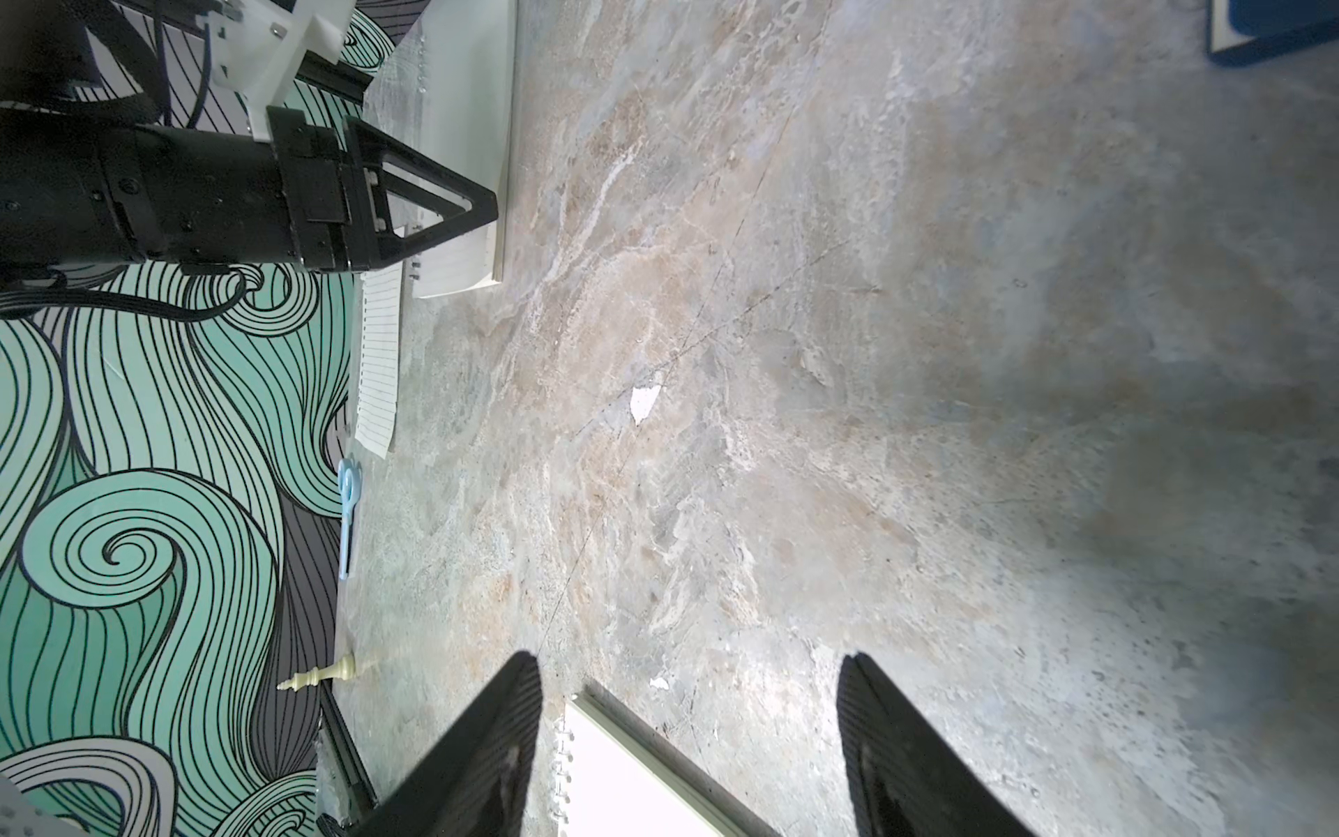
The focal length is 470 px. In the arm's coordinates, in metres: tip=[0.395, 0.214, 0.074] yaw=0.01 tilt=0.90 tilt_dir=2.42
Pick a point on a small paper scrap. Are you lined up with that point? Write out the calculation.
Small paper scrap: pixel (644, 402)
Spot straight below the gripper: (838, 605)
Error right in the picture ~ -0.087 m
Error up in the picture ~ 0.065 m
Picture right, in the arm's axes = (cos(yaw), sin(yaw)) = (cos(0.01), sin(0.01)) = (1.000, 0.010)
Picture up, in the arm's axes = (-sin(yaw), cos(yaw)) = (-0.010, 1.000)
Move = error right * picture right + error up * picture up = -0.087 * (1.000, 0.010) + 0.065 * (-0.010, 1.000) = (-0.088, 0.064) m
New position = tip + move = (0.395, 0.214) + (-0.088, 0.064) = (0.307, 0.278) m
Length of the move = sqrt((-0.088)**2 + 0.064**2) = 0.109 m
Lined up (within 0.02 m)? 0.109 >= 0.02, so no
